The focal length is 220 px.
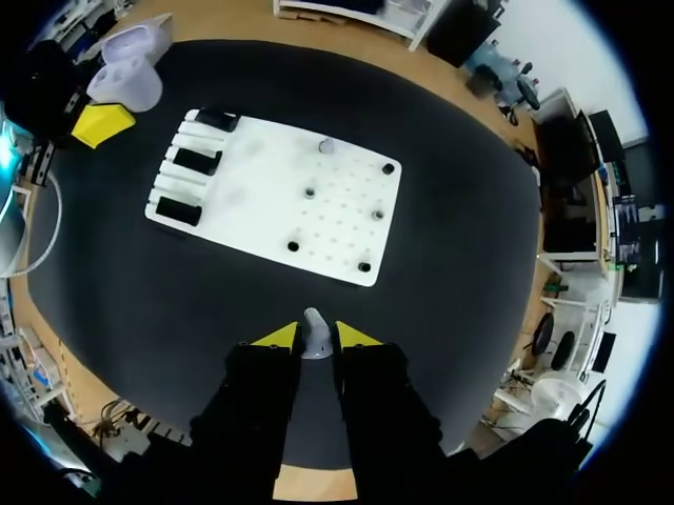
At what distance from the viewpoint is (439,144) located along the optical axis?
278mm

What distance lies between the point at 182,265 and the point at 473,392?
0.517 meters

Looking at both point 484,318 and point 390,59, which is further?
point 390,59

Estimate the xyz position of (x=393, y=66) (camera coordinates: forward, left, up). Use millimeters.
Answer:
(1129, -483, 1248)

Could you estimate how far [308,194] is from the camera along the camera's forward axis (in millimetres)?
236

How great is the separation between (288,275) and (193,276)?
0.113 meters

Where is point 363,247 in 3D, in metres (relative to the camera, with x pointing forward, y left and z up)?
(0.249, -0.045, -0.003)

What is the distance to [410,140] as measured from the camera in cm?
27.1

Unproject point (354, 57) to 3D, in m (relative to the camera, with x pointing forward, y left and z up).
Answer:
(1.097, -0.204, 1.271)

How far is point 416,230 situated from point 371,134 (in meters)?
0.139

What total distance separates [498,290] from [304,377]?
0.334 meters

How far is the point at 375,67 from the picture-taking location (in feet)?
0.891

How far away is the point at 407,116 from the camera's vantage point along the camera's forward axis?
0.272 m

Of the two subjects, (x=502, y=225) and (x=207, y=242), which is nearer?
(x=207, y=242)

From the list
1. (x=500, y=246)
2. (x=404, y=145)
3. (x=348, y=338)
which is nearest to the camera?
(x=348, y=338)

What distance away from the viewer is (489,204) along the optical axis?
28.8 cm

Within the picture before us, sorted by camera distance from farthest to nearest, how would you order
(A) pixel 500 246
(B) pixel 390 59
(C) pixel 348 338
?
(B) pixel 390 59, (A) pixel 500 246, (C) pixel 348 338

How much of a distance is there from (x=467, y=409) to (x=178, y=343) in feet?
1.667

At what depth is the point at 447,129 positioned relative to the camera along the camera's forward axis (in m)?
0.282

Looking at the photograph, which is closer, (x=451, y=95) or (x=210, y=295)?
(x=210, y=295)

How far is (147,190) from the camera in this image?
0.721 ft

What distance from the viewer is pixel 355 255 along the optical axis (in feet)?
0.810

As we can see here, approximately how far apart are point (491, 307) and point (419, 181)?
0.243 meters
